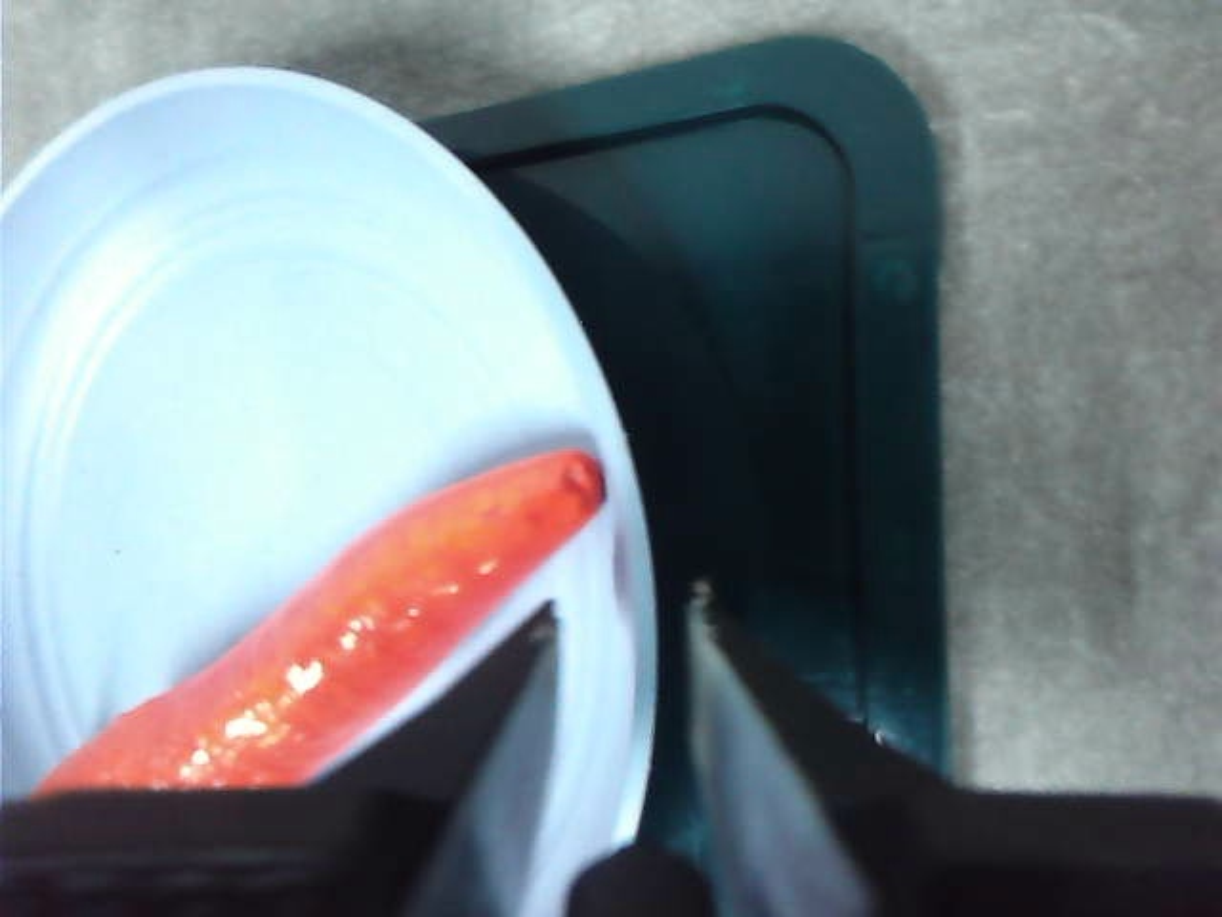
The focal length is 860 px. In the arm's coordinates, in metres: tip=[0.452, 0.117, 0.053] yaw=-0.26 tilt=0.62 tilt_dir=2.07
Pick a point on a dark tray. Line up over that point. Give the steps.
Dark tray: pixel (804, 344)
Where the gripper would land: (644, 658)
Offset right in the picture ≈ 0.019 m
Offset up in the picture ≈ 0.049 m
Picture right, in the arm's axes = (cos(yaw), sin(yaw)) = (cos(-0.26), sin(-0.26)) = (0.966, -0.257)
Picture up, in the arm's axes = (-sin(yaw), cos(yaw)) = (0.257, 0.966)
Move = offset right × picture right + offset up × picture up = 0.019 × (0.966, -0.257) + 0.049 × (0.257, 0.966) = (0.031, 0.042) m
Goal = tip + move = (0.452, 0.117) + (0.031, 0.042) = (0.483, 0.159) m
Distance to move = √(0.031² + 0.042²) = 0.052 m
Lined up before moving (within 0.02 m)? 0.052 ≥ 0.02, so no
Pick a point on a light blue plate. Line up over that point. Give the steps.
Light blue plate: pixel (249, 344)
Where the gripper would land: (644, 658)
Offset right in the picture ≈ -0.099 m
Offset up in the picture ≈ 0.056 m
Picture right, in the arm's axes = (cos(yaw), sin(yaw)) = (cos(-0.26), sin(-0.26)) = (0.966, -0.257)
Picture up, in the arm's axes = (-sin(yaw), cos(yaw)) = (0.257, 0.966)
Move = offset right × picture right + offset up × picture up = -0.099 × (0.966, -0.257) + 0.056 × (0.257, 0.966) = (-0.081, 0.080) m
Goal = tip + move = (0.452, 0.117) + (-0.081, 0.080) = (0.371, 0.197) m
Distance to move = √((-0.081)² + 0.080²) = 0.114 m
Lined up before moving (within 0.02 m)? 0.114 ≥ 0.02, so no
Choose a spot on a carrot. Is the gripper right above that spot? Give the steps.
Carrot: pixel (325, 652)
Where the gripper would land: (644, 658)
Offset right in the picture ≈ -0.055 m
Offset up in the picture ≈ -0.003 m
Picture right, in the arm's axes = (cos(yaw), sin(yaw)) = (cos(-0.26), sin(-0.26)) = (0.966, -0.257)
Picture up, in the arm's axes = (-sin(yaw), cos(yaw)) = (0.257, 0.966)
Move = offset right × picture right + offset up × picture up = -0.055 × (0.966, -0.257) + (-0.003) × (0.257, 0.966) = (-0.054, 0.011) m
Goal = tip + move = (0.452, 0.117) + (-0.054, 0.011) = (0.398, 0.128) m
Distance to move = √((-0.054)² + 0.011²) = 0.055 m
Lined up (within 0.02 m)? 0.055 ≥ 0.02, so no
